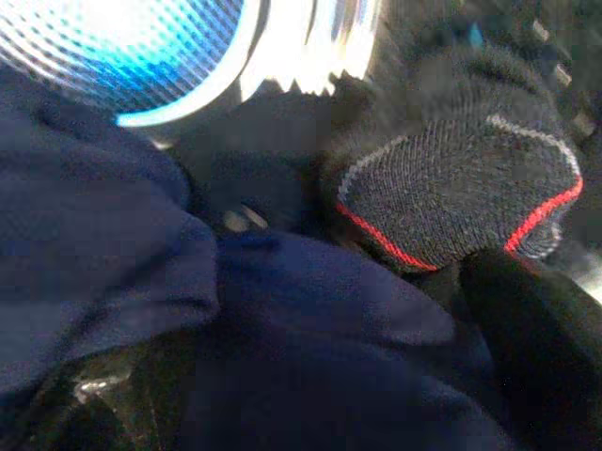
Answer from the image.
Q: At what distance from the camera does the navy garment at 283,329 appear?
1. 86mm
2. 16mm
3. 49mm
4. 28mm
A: 1. 86mm
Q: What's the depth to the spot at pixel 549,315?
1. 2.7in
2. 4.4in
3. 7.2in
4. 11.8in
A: 1. 2.7in
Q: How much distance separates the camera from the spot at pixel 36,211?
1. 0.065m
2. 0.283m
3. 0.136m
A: 1. 0.065m
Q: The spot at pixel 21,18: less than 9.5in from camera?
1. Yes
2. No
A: 2. No
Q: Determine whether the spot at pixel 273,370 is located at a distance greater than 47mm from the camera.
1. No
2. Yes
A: 2. Yes
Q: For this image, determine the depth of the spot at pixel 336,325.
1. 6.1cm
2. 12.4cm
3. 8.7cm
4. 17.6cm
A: 3. 8.7cm
